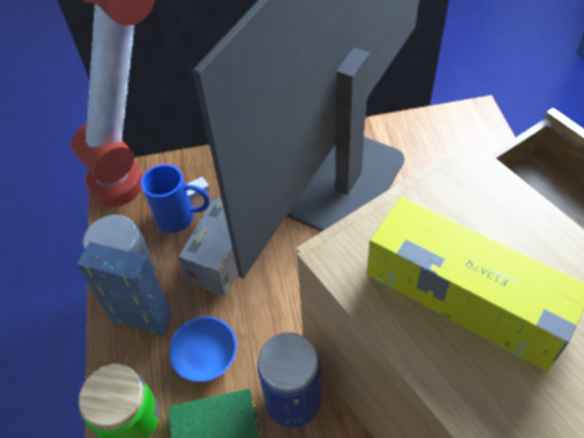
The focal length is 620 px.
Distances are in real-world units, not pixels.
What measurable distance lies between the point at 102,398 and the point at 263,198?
1.066 ft

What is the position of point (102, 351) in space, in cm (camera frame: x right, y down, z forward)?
(-28.3, 19.7, 93.5)

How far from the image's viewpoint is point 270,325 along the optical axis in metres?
0.947

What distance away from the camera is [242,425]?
839 mm

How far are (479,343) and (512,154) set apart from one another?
1.022 feet

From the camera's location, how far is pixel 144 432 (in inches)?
32.76

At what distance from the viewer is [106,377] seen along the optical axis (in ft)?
2.661

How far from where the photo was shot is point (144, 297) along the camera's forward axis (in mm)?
843

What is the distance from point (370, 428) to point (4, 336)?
1505 millimetres

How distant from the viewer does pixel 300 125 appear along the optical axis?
81.9cm

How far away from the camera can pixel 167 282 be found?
99.8 cm

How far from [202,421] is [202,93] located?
1.556 ft

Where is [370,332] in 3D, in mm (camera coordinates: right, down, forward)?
(82, 117, 656)

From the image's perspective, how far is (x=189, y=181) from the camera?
1.115m

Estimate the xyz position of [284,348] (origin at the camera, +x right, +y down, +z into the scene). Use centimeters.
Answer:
(-0.9, 15.8, 77.2)

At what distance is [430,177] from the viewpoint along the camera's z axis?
76.9 centimetres

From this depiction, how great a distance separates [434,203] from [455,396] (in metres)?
0.230
